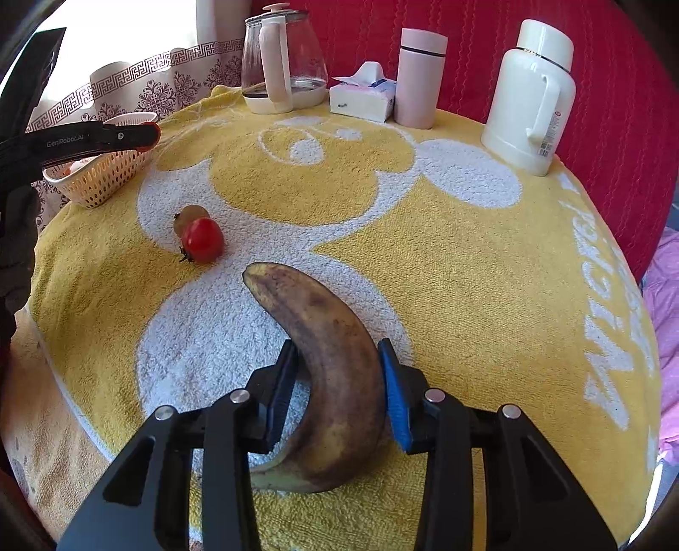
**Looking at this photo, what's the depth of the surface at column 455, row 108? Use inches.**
approx. 23 inches

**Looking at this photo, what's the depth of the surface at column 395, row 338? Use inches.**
approx. 5 inches

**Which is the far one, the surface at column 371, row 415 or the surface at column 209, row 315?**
the surface at column 209, row 315

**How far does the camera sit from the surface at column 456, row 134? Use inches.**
approx. 13 inches

